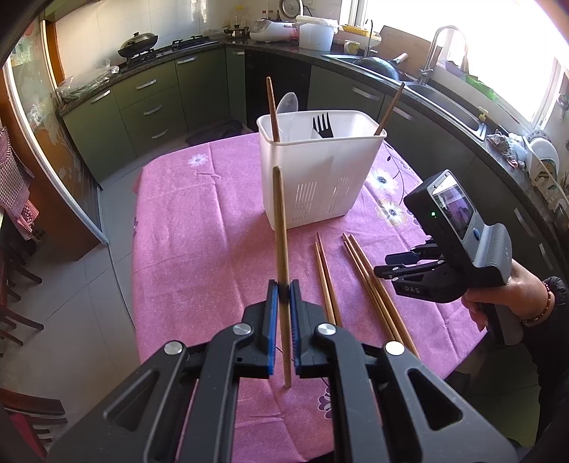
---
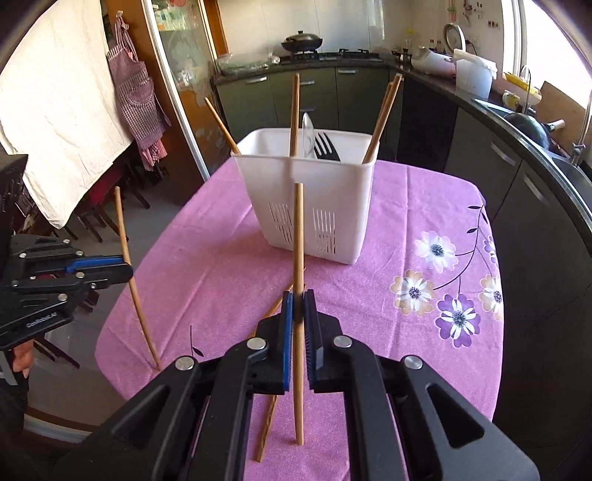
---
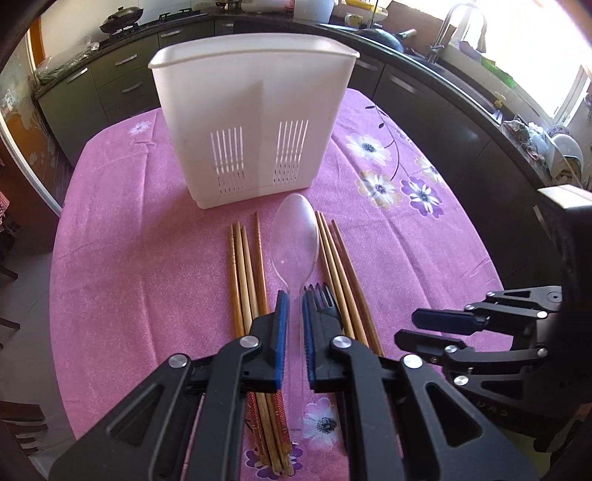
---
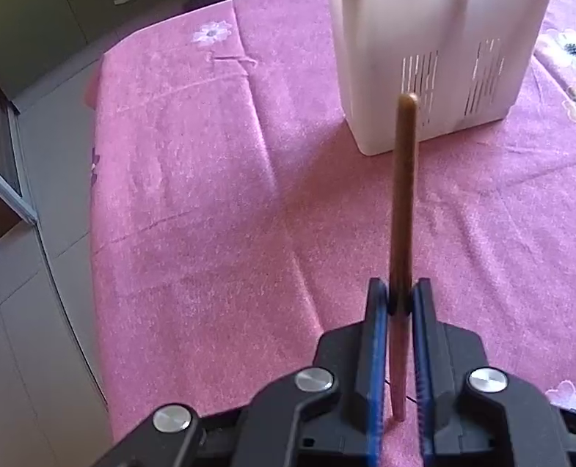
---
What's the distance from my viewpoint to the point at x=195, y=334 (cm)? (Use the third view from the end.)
26.3 centimeters
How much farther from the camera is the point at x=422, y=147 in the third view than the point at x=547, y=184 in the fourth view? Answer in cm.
32.0 centimeters
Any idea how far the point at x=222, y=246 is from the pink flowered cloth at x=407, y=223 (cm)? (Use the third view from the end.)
29.7 centimeters
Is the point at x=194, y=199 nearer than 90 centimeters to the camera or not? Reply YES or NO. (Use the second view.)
YES
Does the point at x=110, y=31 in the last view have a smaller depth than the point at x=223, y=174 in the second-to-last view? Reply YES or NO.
NO
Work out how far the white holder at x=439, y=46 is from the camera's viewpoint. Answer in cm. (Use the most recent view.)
24.3 centimeters
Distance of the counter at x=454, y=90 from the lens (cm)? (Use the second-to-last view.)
41.7 centimeters
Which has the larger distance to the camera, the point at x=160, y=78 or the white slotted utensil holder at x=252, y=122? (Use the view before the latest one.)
the white slotted utensil holder at x=252, y=122
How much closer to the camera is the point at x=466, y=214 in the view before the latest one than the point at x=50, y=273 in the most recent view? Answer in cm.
93.7 centimeters
